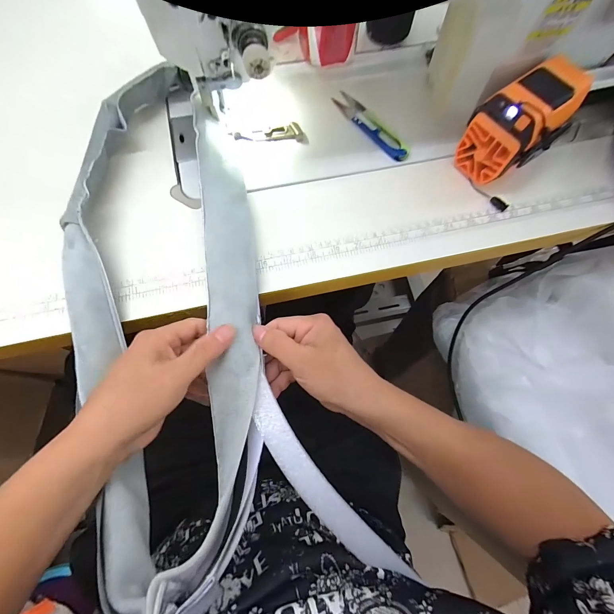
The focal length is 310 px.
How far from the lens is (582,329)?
39.0 centimetres

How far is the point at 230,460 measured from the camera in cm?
24.9

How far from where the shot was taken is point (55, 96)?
0.494m

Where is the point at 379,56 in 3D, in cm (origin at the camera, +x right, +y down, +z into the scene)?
(9.5, -32.9, 41.1)

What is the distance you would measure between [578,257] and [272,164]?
16.93 inches

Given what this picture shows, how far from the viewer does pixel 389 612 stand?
0.683 ft

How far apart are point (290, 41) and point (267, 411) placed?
460mm

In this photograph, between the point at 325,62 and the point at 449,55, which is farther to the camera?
the point at 325,62

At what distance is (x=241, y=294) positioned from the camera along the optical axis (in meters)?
0.287

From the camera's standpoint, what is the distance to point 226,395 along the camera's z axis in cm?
25.8

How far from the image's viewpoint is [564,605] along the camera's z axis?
20.7cm

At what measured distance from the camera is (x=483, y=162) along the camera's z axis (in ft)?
1.077

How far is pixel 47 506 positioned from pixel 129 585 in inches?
2.83

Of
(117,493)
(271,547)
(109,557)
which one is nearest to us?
(109,557)

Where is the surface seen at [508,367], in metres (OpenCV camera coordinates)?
(0.257, 0.077, 0.400)

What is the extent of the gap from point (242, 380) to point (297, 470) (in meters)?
0.079

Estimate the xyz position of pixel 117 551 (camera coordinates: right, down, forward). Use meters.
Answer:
(-0.127, 0.163, 0.209)

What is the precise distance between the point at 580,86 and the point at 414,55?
0.694 feet

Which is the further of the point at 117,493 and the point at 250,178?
the point at 250,178

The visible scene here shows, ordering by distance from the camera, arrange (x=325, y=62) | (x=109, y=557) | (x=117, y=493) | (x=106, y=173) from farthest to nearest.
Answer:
1. (x=325, y=62)
2. (x=106, y=173)
3. (x=117, y=493)
4. (x=109, y=557)

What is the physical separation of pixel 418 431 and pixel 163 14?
1.235 feet

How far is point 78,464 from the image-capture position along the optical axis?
19.8 centimetres
